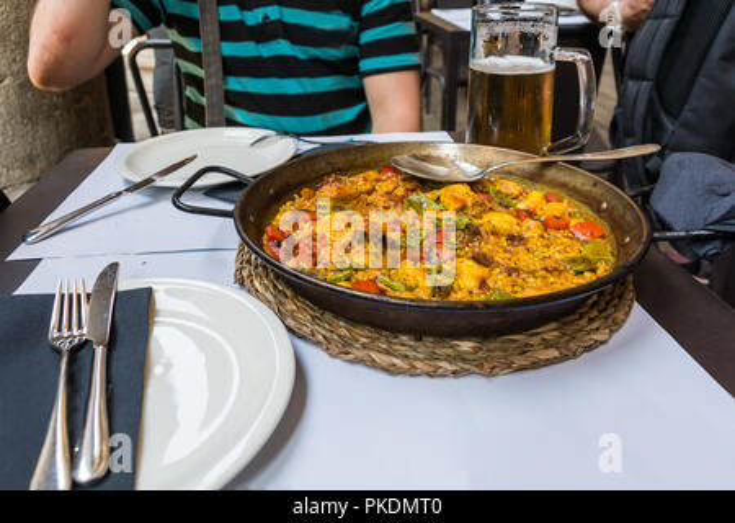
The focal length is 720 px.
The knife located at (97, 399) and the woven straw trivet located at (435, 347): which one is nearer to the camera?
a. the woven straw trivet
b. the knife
b.
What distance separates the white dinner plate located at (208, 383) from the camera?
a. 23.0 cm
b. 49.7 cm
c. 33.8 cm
b.
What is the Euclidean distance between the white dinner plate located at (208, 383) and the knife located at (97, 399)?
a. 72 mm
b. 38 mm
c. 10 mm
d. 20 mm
a.
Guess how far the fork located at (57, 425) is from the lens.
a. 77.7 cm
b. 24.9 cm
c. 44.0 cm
c.
